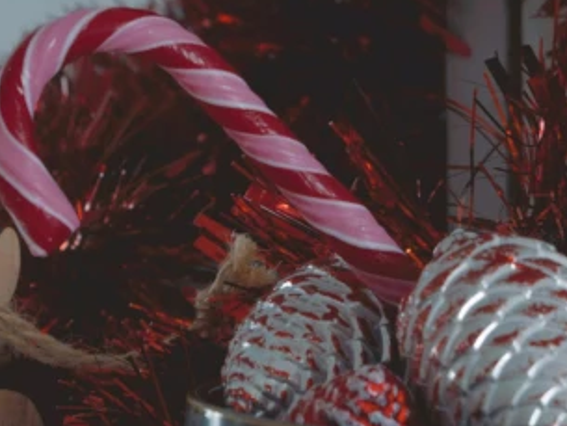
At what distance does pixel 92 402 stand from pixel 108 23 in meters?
0.12

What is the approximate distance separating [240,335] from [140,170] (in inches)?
11.4

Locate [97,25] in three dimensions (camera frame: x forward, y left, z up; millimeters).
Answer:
(436, 60, 61)

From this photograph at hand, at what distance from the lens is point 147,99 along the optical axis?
664 millimetres

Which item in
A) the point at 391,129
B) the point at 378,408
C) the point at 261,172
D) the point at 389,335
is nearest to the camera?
the point at 378,408

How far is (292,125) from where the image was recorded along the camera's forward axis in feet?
2.03

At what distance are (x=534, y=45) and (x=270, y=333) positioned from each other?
284 mm

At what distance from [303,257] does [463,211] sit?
0.19 feet

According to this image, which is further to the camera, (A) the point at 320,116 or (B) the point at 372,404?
(A) the point at 320,116

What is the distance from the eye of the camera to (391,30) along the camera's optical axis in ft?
2.12

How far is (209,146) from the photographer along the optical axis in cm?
66

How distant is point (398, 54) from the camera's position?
2.13 ft

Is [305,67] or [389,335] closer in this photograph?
[389,335]

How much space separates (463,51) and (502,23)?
2 centimetres

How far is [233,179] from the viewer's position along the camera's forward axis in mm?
655

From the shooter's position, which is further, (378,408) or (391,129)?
(391,129)

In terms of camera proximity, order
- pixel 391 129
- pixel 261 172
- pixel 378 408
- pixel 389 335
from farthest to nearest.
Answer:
pixel 391 129 → pixel 261 172 → pixel 389 335 → pixel 378 408

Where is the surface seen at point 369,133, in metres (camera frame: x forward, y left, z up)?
(0.61, -0.04, 0.04)

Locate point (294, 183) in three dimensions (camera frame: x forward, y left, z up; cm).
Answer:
(44, 0, 1)

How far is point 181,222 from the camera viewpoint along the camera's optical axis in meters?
0.64

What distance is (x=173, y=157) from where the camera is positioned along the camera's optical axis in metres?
0.66

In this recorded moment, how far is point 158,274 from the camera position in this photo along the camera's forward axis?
619 mm

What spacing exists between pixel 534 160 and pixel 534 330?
0.14 m
